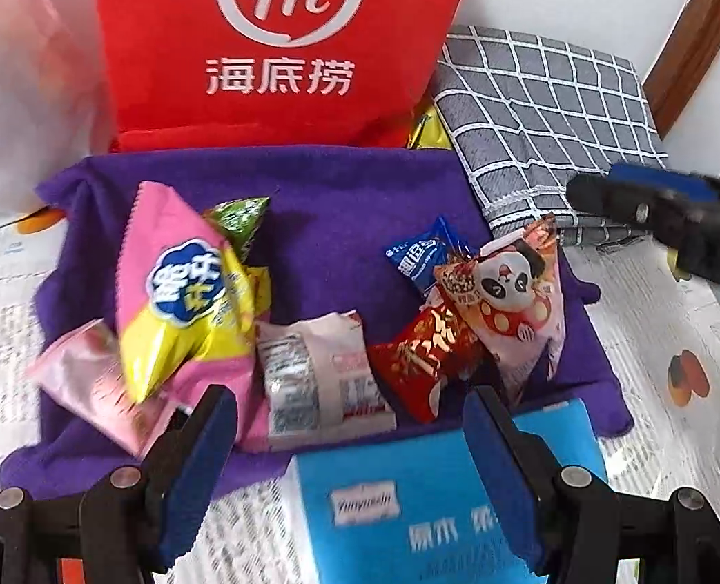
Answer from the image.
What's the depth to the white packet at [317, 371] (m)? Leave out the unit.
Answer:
0.208
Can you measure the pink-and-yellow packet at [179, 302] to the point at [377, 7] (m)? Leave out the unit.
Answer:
0.203
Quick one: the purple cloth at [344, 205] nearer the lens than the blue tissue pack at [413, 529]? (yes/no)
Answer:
no
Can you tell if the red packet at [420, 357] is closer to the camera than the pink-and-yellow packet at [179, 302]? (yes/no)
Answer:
no
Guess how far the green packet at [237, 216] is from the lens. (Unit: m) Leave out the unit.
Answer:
0.215
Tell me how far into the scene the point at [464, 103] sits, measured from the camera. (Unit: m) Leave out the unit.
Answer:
0.314
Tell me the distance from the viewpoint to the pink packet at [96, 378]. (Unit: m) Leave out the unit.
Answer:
0.171
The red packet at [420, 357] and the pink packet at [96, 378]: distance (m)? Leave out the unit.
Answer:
0.169
